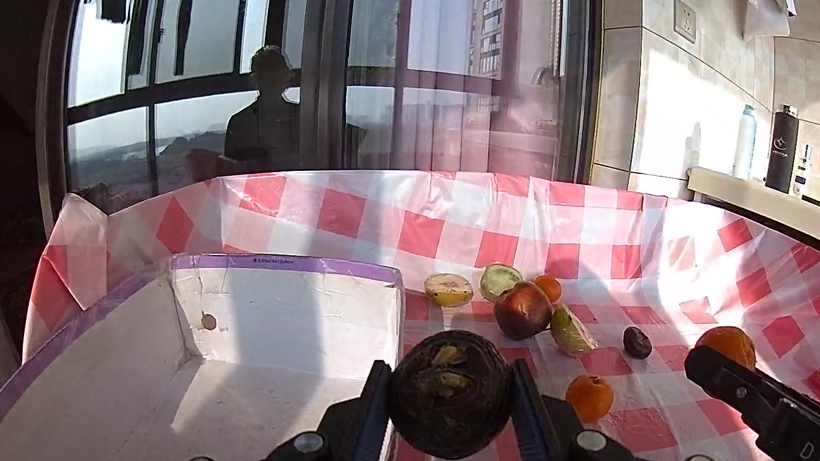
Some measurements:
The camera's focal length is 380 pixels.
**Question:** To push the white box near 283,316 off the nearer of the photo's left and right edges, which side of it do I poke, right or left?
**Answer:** right

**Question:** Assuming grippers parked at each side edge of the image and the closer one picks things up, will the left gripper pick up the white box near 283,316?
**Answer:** yes

